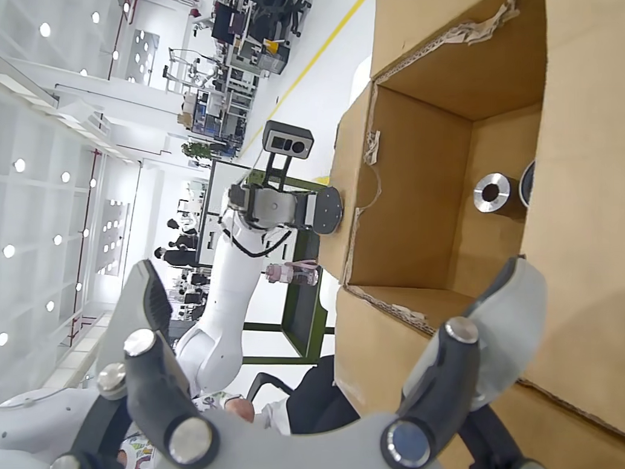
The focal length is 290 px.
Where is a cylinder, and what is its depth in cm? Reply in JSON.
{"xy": [496, 194], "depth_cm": 28.9}
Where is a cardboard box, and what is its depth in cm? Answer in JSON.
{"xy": [614, 229], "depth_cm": 11.4}
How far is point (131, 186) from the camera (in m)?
6.47
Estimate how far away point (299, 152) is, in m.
0.40
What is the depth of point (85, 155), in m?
6.18
